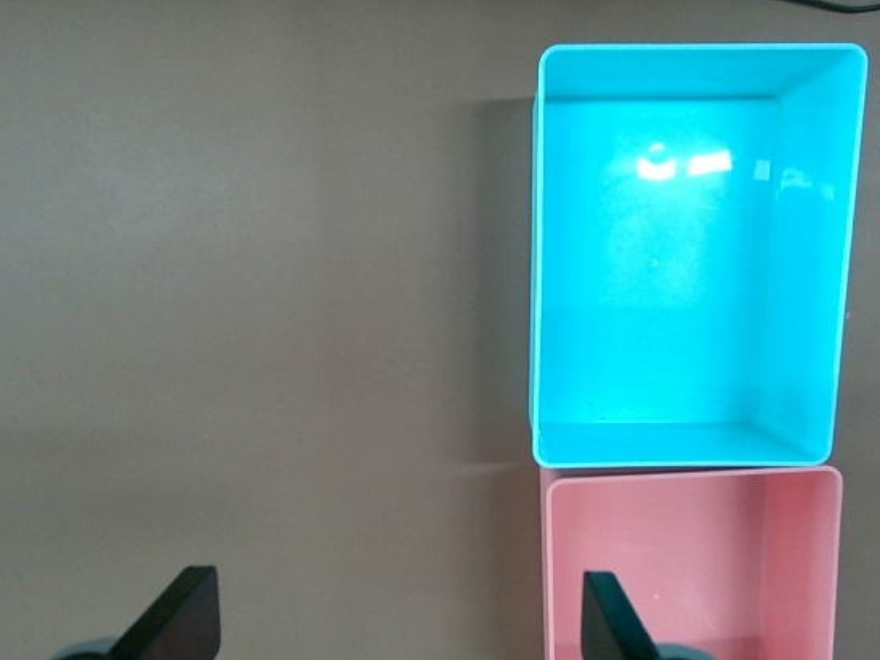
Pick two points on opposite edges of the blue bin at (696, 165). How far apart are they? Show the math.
True span: about 32.3 cm
Edge pixels: (694, 466), (701, 44)
Apparent span = sqrt((701 - 694)^2 + (466 - 44)^2) = 422 px
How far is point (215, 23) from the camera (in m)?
0.542
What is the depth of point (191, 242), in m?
0.571
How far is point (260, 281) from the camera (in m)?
0.576
